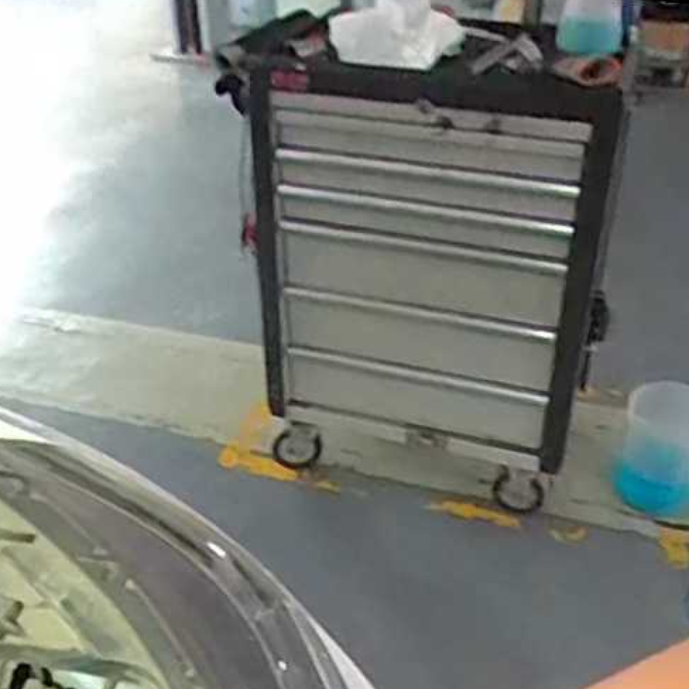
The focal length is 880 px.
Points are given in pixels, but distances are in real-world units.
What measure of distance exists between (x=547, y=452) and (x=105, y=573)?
4.883 ft

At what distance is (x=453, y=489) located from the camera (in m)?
2.019

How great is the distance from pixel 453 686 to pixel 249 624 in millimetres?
1182

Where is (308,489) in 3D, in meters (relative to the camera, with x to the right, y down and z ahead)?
(-0.083, 0.334, 2.020)

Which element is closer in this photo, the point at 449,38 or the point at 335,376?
the point at 449,38

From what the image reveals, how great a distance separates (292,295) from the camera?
5.844 ft

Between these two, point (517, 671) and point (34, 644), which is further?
point (517, 671)

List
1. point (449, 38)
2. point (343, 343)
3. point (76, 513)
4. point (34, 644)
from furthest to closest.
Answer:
point (343, 343) > point (449, 38) > point (76, 513) > point (34, 644)

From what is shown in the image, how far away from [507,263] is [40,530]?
3.905 ft

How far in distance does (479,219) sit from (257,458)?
2.636ft

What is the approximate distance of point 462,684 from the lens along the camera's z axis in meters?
1.618

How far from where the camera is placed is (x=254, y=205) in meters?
1.618

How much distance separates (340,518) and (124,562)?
144.4 centimetres

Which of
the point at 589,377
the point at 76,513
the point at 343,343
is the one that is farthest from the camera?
the point at 589,377

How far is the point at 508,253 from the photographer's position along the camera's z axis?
1622 mm

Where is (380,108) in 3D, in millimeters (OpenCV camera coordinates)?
(58, -378, 1423)

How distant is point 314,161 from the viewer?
5.281 feet

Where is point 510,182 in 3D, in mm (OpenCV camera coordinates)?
(284, -277, 1514)

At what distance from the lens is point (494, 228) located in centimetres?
160.6

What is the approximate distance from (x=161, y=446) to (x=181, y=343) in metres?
0.339

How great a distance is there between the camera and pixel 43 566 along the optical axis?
579mm

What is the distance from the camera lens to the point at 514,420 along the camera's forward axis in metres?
1.835
